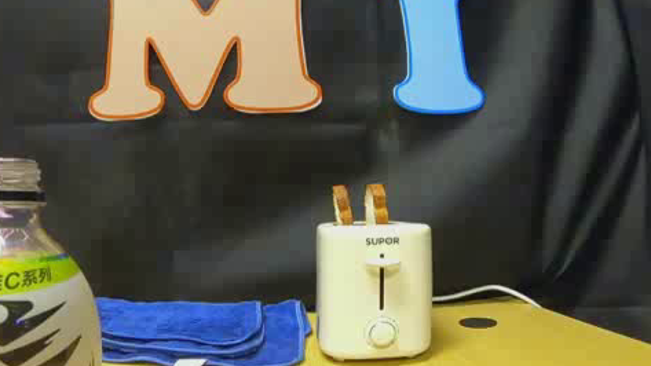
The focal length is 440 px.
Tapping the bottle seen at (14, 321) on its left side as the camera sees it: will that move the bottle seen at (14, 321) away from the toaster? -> No
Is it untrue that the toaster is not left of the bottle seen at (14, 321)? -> No
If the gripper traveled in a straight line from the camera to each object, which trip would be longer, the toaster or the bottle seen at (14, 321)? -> The toaster
